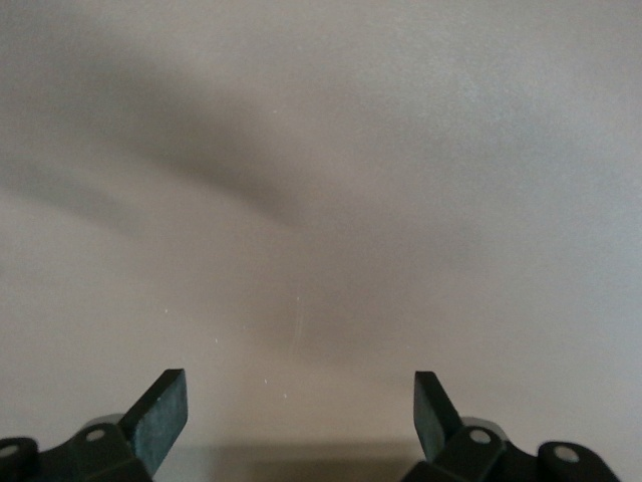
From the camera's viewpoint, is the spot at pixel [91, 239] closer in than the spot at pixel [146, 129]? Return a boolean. false
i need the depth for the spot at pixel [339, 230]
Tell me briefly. In camera coordinates, the spot at pixel [339, 230] has a depth of 23.7 centimetres.
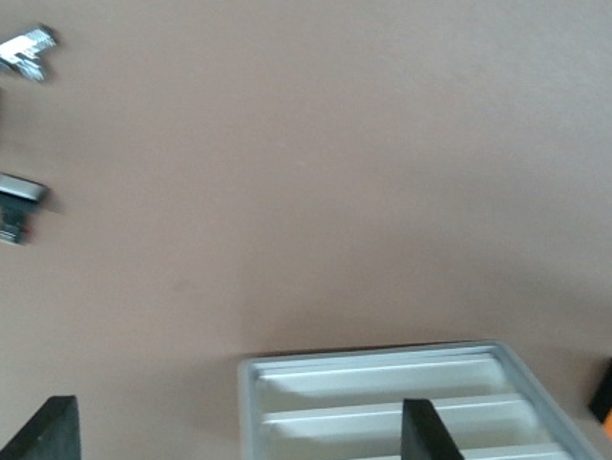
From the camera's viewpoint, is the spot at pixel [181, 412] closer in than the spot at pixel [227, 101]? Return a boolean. false
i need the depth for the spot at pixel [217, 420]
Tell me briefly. In camera coordinates, the spot at pixel [217, 420] has a depth of 62.6 centimetres.
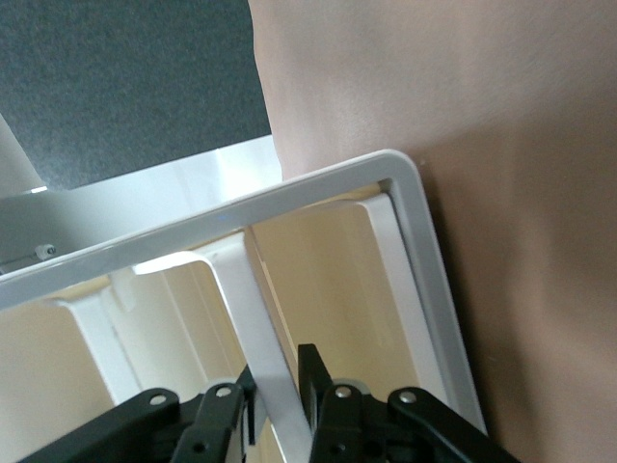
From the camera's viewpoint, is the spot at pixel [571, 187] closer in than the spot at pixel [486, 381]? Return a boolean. true
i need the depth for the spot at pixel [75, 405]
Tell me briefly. In camera coordinates, the spot at pixel [75, 405] has a depth of 19.3 centimetres.
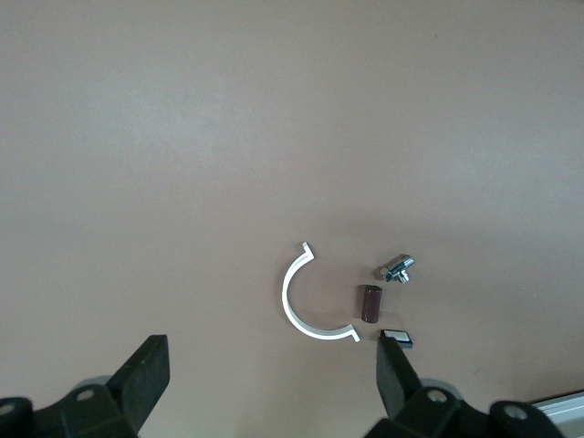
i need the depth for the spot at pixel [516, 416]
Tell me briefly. In camera coordinates, the spot at pixel [516, 416] has a depth of 9.4 centimetres.
